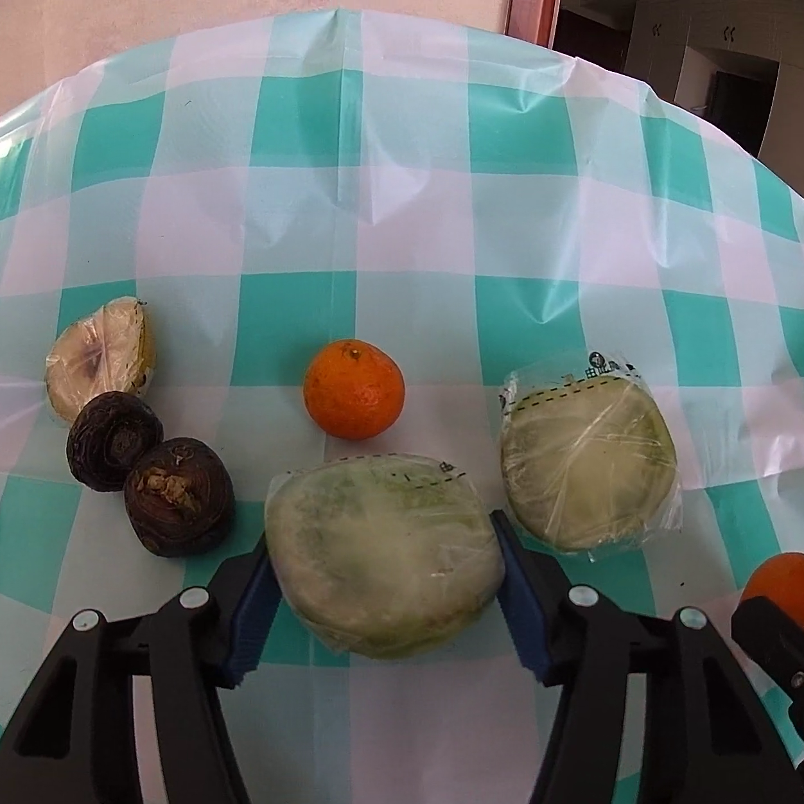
closer: the small mandarin at [354, 399] or the checked tablecloth at [392, 232] ... the small mandarin
estimated width of the small mandarin at [354, 399] ... 4 cm
